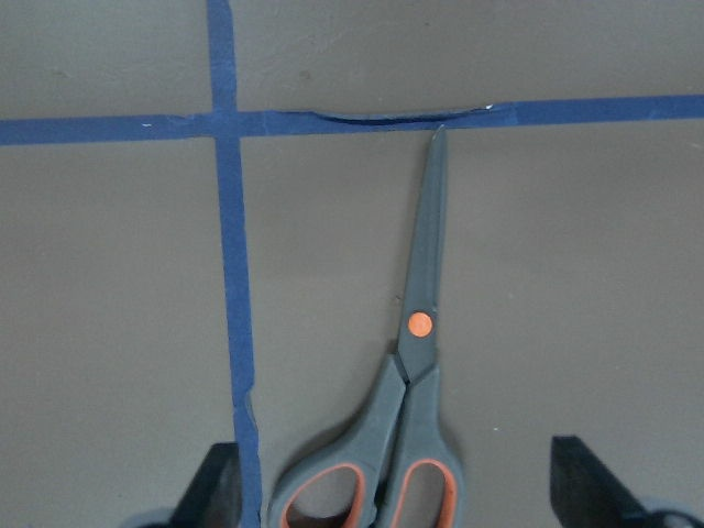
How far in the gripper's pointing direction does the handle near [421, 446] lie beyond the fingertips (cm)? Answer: 5.0 cm
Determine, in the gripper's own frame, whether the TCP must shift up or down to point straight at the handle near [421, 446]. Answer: down
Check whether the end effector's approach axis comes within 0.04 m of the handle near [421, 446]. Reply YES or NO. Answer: YES
